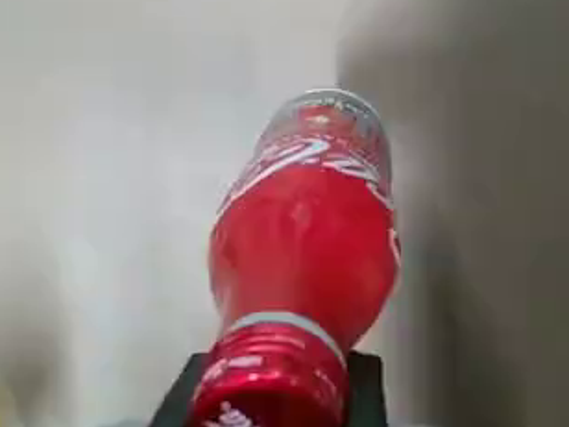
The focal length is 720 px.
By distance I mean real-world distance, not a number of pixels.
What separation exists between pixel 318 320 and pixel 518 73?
0.231 meters

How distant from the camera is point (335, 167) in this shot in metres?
0.187

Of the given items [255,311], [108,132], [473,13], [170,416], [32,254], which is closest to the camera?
[170,416]

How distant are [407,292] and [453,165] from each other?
72mm

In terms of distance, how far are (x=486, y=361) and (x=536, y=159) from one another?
11.0 centimetres

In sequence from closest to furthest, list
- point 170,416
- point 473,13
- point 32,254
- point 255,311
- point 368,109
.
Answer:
point 170,416 < point 255,311 < point 368,109 < point 473,13 < point 32,254

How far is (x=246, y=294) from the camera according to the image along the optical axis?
0.157 metres

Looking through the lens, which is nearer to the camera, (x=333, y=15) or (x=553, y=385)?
(x=333, y=15)

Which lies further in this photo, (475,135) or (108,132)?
(108,132)

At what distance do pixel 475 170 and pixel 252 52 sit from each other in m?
0.126

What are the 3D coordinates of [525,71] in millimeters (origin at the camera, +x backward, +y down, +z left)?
(-335, -68, -116)

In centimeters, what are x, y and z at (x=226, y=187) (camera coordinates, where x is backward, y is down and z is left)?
(-37.8, -1.4, 3.0)

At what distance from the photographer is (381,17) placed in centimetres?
34.0

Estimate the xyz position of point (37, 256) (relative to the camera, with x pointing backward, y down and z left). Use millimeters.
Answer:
(-410, 23, 137)

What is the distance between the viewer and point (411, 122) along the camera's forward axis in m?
0.351

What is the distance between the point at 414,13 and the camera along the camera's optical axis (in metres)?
0.337

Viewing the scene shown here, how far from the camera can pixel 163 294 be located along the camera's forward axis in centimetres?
40.3

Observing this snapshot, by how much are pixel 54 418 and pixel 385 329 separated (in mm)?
205

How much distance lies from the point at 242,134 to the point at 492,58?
5.12 inches

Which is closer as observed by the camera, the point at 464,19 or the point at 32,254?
the point at 464,19

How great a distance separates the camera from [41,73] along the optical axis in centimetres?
38.0

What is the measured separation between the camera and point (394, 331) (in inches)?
15.09

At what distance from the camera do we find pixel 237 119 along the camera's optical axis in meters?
0.367
